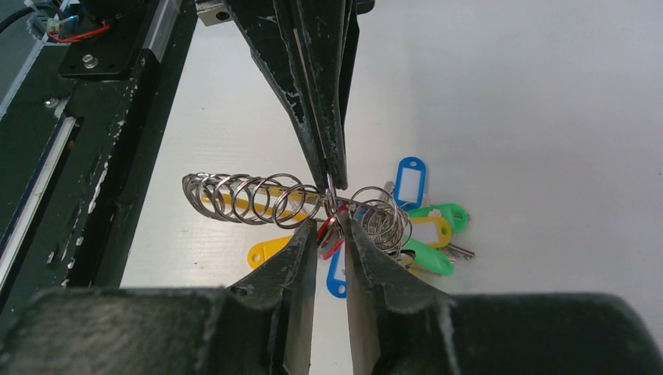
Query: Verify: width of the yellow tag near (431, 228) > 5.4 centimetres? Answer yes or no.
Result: no
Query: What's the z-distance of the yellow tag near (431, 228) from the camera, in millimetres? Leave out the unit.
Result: 239
